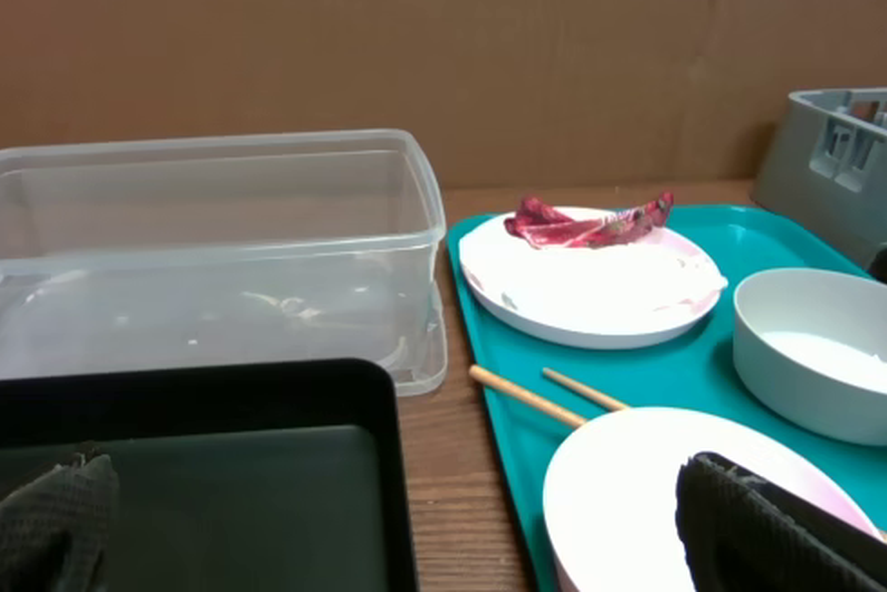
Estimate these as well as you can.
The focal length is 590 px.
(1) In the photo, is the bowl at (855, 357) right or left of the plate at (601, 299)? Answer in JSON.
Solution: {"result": "right"}
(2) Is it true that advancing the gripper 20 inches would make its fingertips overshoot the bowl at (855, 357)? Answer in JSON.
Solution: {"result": true}
